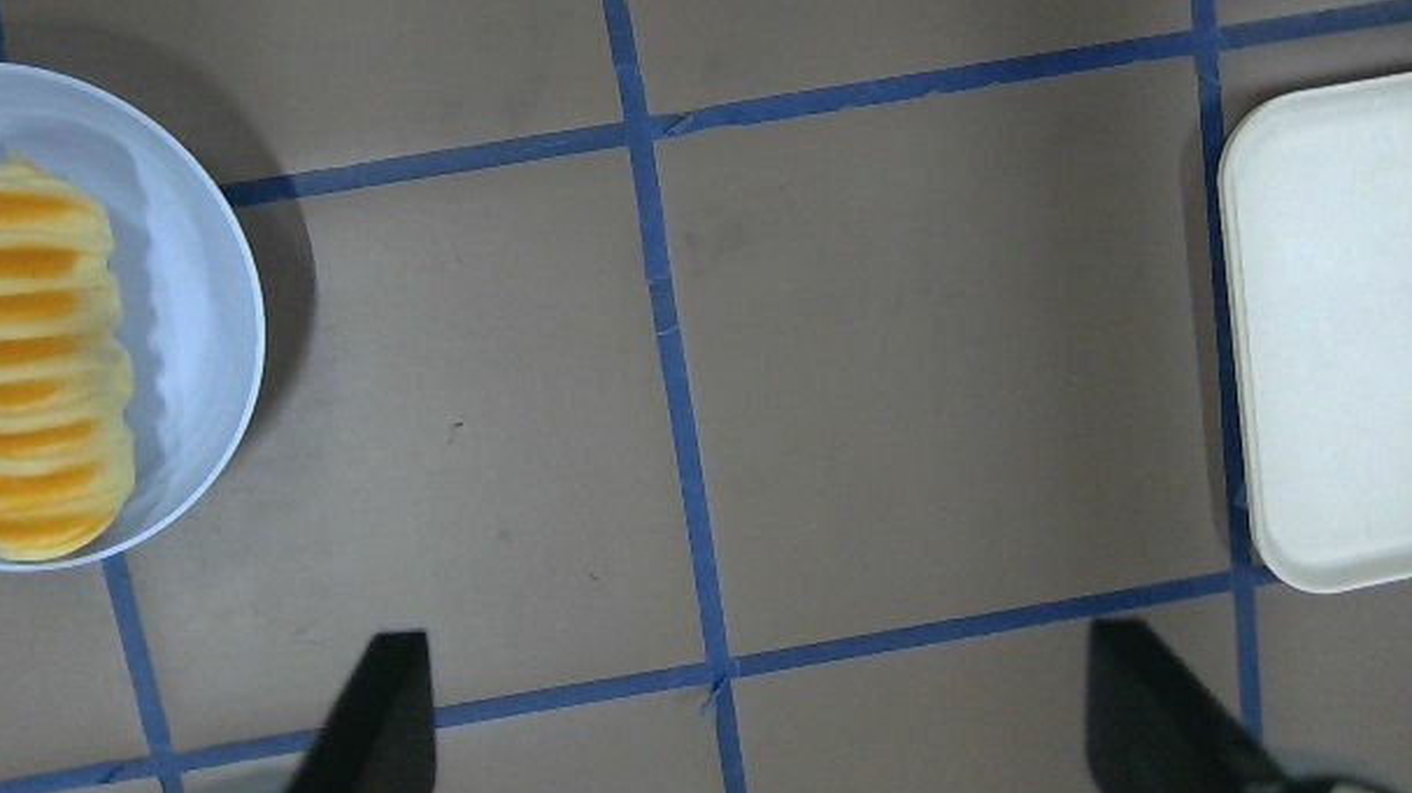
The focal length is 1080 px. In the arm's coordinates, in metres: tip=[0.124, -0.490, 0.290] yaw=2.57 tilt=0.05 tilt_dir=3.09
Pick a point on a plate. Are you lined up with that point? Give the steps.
Plate: pixel (198, 308)
Where the gripper would land: (671, 338)
Gap right in the picture ≈ -0.192 m
Gap up in the picture ≈ 0.020 m
Picture right, in the arm's axes = (cos(yaw), sin(yaw)) = (cos(2.57), sin(2.57)) = (-0.841, 0.541)
Picture up, in the arm's axes = (-sin(yaw), cos(yaw)) = (-0.541, -0.841)
Move = gap right × picture right + gap up × picture up = -0.192 × (-0.841, 0.541) + 0.020 × (-0.541, -0.841) = (0.151, -0.121) m
New position = tip + move = (0.124, -0.490) + (0.151, -0.121) = (0.275, -0.611) m
Distance to move = √(0.151² + (-0.121)²) = 0.193 m
Lined up (within 0.02 m)? 0.193 ≥ 0.02, so no
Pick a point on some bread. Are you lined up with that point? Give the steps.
Bread: pixel (22, 368)
Where the gripper would land: (671, 338)
Gap right in the picture ≈ -0.242 m
Gap up in the picture ≈ 0.005 m, after correcting for the viewing angle (in raw pixels, the point is below the landing spot)
Picture right, in the arm's axes = (cos(yaw), sin(yaw)) = (cos(2.57), sin(2.57)) = (-0.841, 0.541)
Picture up, in the arm's axes = (-sin(yaw), cos(yaw)) = (-0.541, -0.841)
Move = gap right × picture right + gap up × picture up = -0.242 × (-0.841, 0.541) + 0.005 × (-0.541, -0.841) = (0.201, -0.135) m
New position = tip + move = (0.124, -0.490) + (0.201, -0.135) = (0.325, -0.625) m
Distance to move = √(0.201² + (-0.135)²) = 0.242 m
Lined up (within 0.02 m)? 0.242 ≥ 0.02, so no
